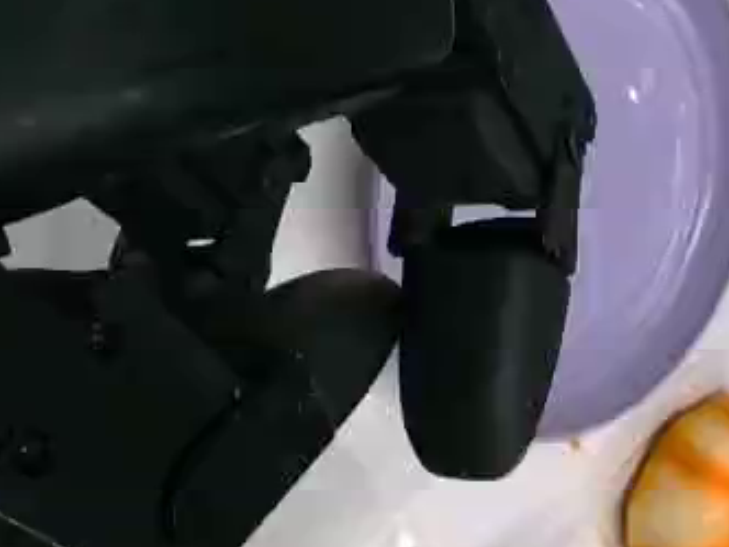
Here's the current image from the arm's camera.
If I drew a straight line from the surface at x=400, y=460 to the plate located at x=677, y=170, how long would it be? approx. 0.174 metres
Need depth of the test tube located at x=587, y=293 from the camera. I can't find the test tube in this picture.
